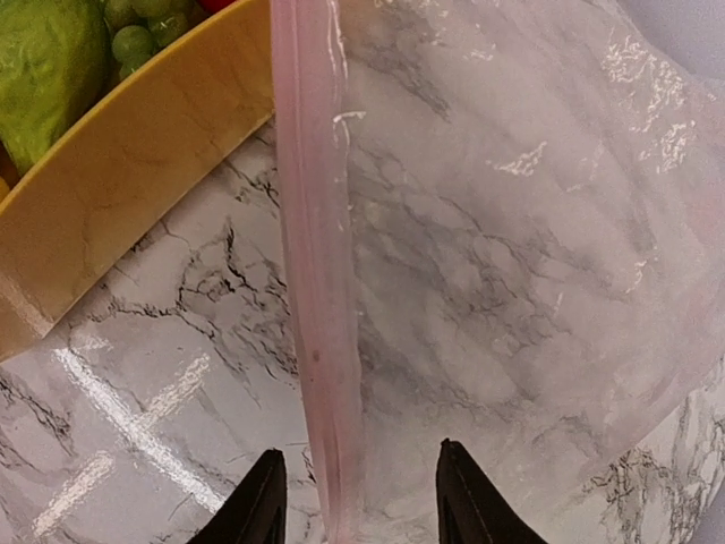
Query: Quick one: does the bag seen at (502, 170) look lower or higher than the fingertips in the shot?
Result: higher
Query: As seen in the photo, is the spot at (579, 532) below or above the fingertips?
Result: below
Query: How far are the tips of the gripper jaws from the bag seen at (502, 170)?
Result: ~18.7cm
